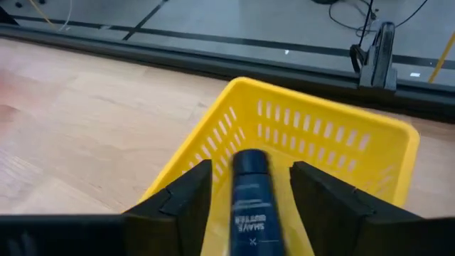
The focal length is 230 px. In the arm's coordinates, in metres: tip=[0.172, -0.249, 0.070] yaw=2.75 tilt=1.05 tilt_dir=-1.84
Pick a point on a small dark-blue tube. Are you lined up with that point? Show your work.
Small dark-blue tube: pixel (250, 188)
Spot straight below the gripper: (259, 199)
Offset right in the picture ≈ -0.005 m
Offset up in the picture ≈ 0.008 m
Picture right, in the arm's axes = (cos(yaw), sin(yaw)) = (cos(2.75), sin(2.75)) = (-0.924, 0.382)
Picture up, in the arm's axes = (-sin(yaw), cos(yaw)) = (-0.382, -0.924)
Move = offset right * picture right + offset up * picture up = -0.005 * (-0.924, 0.382) + 0.008 * (-0.382, -0.924) = (0.002, -0.009) m
Target = tip + move = (0.172, -0.249) + (0.002, -0.009) = (0.174, -0.258) m
Distance to move = sqrt(0.002^2 + (-0.009)^2) = 0.009 m
Lined up (within 0.02 m)? 0.009 < 0.02, so yes
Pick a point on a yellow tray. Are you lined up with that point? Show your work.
Yellow tray: pixel (334, 135)
Spot straight below the gripper: (259, 199)
Offset right in the picture ≈ 0.052 m
Offset up in the picture ≈ 0.037 m
Picture right, in the arm's axes = (cos(yaw), sin(yaw)) = (cos(2.75), sin(2.75)) = (-0.924, 0.382)
Picture up, in the arm's axes = (-sin(yaw), cos(yaw)) = (-0.382, -0.924)
Move = offset right * picture right + offset up * picture up = 0.052 * (-0.924, 0.382) + 0.037 * (-0.382, -0.924) = (-0.062, -0.014) m
Target = tip + move = (0.172, -0.249) + (-0.062, -0.014) = (0.110, -0.263) m
Distance to move = sqrt((-0.062)^2 + (-0.014)^2) = 0.064 m
Lined up (within 0.02 m)? 0.064 >= 0.02, so no
